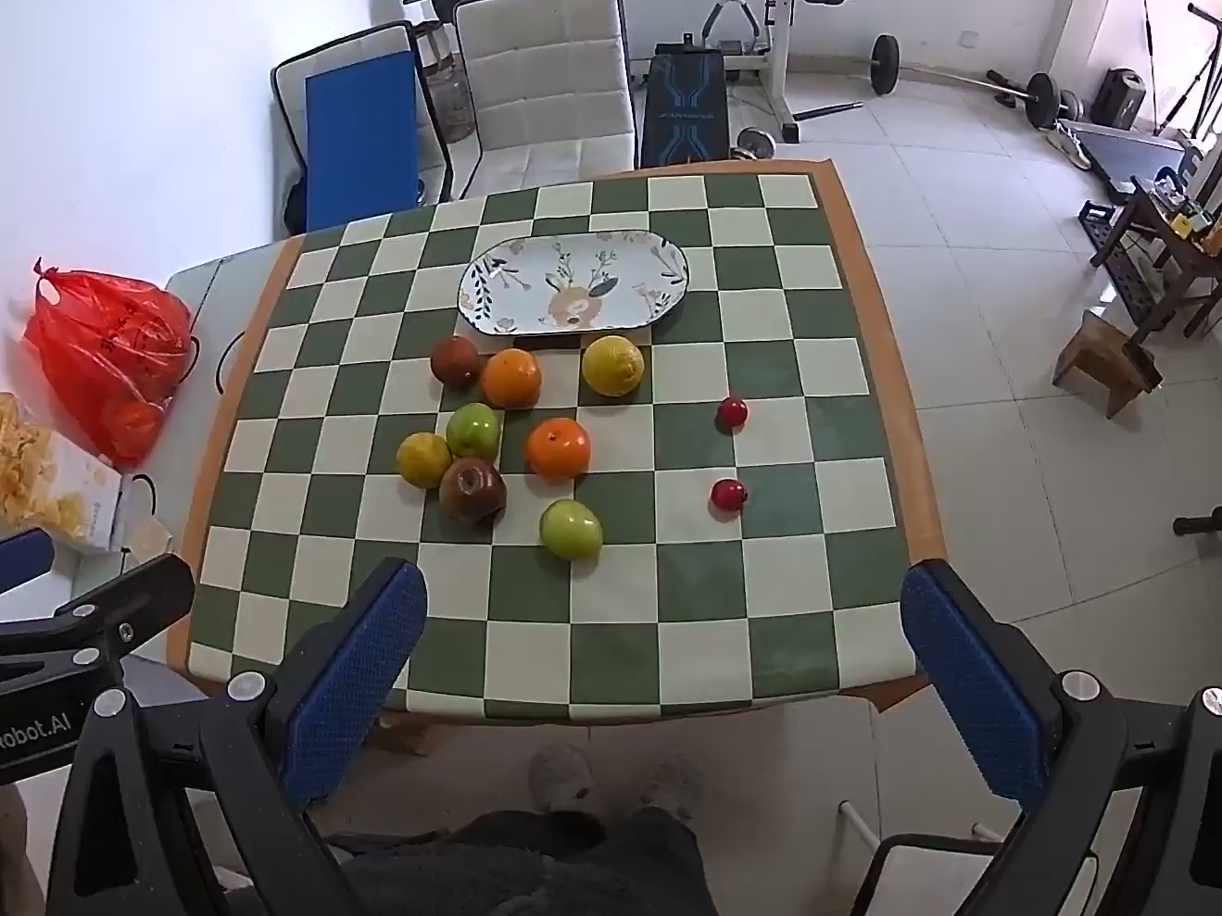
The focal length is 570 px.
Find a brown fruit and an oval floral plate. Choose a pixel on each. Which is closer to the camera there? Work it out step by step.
Brown fruit: at (453, 357), depth ≈ 59.8 cm
Oval floral plate: at (623, 277), depth ≈ 68.1 cm
Compare the depths: 59.8 < 68.1
Answer: brown fruit
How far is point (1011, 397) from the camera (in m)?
1.387
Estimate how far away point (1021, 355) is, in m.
1.456
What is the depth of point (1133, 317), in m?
1.494
